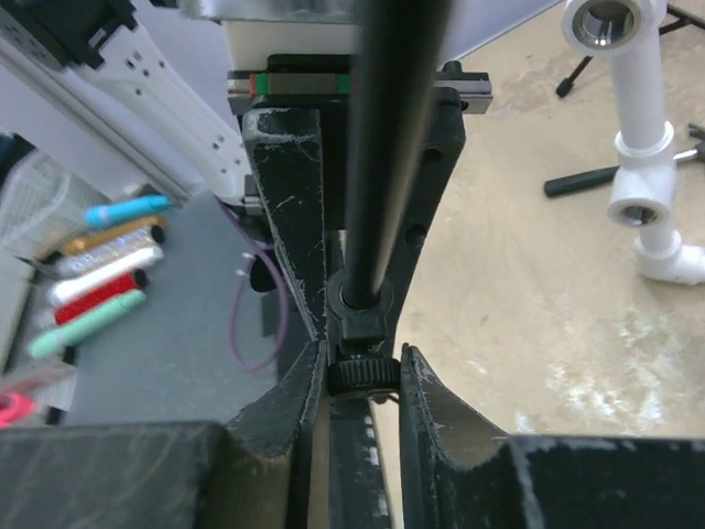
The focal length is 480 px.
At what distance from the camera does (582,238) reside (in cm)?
47.5

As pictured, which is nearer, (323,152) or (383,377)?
(383,377)

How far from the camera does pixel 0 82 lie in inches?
31.48

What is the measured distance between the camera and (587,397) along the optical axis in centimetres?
39.8

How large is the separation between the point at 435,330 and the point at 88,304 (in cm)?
62.5

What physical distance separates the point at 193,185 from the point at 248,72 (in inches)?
32.35

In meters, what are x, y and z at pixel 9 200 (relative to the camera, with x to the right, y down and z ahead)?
(-0.876, -0.165, 1.256)

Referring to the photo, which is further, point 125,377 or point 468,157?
point 125,377

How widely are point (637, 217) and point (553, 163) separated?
24.6cm

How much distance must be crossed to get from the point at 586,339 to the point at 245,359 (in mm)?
404

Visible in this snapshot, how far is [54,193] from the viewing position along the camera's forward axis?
1.318 metres

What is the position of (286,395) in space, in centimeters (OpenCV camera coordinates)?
(-1.3, 2.6, 9.6)

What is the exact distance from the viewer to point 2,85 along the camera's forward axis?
80.8cm

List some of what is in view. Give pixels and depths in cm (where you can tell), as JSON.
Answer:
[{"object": "small hammer", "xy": [703, 149], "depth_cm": 44.6}, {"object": "small knurled knob", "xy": [362, 376]}]

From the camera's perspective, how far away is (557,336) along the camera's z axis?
0.438 meters

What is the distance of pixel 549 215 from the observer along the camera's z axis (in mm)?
510

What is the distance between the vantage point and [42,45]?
388 millimetres

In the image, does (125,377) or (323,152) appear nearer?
(323,152)
